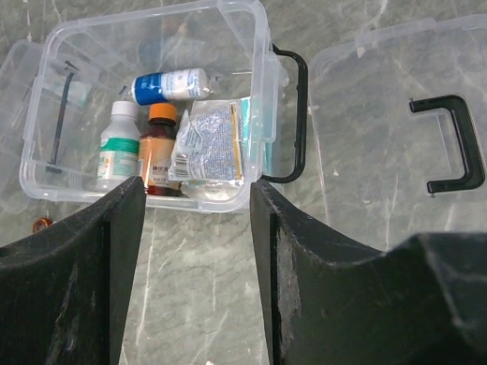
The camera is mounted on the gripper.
[request] If the robot finishes with the white bottle at (120, 139) and moves on to the box lid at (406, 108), is its sideways motion in the image to the left or right?
[reply] Right
[request] In the camera image, which side of the box lid, left or right, is the one nearer the gripper?
[reply] Left
[request] If the box drawn around the black handle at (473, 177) is expanded until it covers the white bottle at (120, 139) too, which vertical edge of the box stays where it was, the left or right one?
[reply] Right
[request] Which way, right or left, should the robot turn its wrist to bring the black handle to the middle of the picture?
[reply] Right
